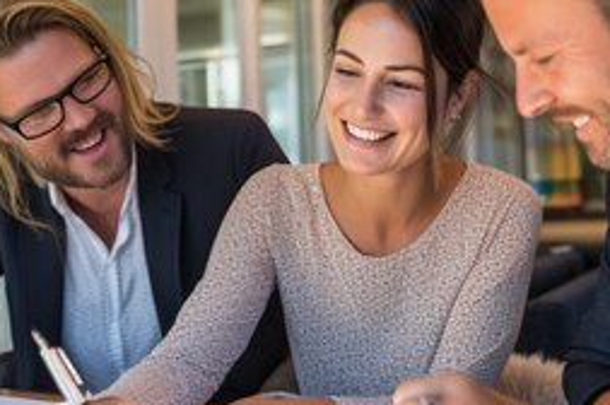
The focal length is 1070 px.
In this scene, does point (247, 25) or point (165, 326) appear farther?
point (247, 25)

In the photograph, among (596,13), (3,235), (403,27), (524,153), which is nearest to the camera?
(596,13)

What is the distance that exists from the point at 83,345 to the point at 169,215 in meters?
0.29

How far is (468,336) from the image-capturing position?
147 cm

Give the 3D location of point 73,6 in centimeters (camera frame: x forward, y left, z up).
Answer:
(208, 45, 39)

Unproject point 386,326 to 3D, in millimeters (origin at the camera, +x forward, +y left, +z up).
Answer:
(1634, -124, -187)

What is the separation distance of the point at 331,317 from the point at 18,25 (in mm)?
788

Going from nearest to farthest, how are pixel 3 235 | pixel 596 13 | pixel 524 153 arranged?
pixel 596 13
pixel 3 235
pixel 524 153

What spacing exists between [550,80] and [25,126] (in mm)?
1115

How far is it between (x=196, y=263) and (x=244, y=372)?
264 millimetres

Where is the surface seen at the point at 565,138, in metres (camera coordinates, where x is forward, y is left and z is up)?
(10.46, -2.53, 0.63)

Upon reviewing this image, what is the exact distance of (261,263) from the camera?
1624 millimetres

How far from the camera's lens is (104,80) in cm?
198

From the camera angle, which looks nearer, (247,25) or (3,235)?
(3,235)

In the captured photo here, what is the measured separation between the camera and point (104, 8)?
13.9 ft

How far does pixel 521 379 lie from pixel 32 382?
89cm

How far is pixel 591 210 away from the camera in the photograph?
315 inches

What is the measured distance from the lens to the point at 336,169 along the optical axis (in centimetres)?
180

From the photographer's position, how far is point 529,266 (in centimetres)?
157

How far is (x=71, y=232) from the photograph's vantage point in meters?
2.02

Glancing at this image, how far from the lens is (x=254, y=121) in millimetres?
2181

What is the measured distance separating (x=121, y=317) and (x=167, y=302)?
97mm

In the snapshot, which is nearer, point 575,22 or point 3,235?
point 575,22
